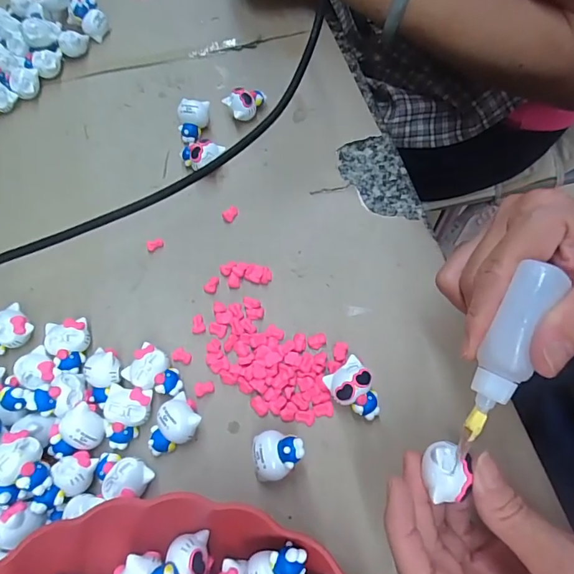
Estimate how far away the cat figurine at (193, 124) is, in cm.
35.8
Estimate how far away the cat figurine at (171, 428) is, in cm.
25.5
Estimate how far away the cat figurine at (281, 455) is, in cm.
24.7
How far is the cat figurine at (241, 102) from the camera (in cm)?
36.5
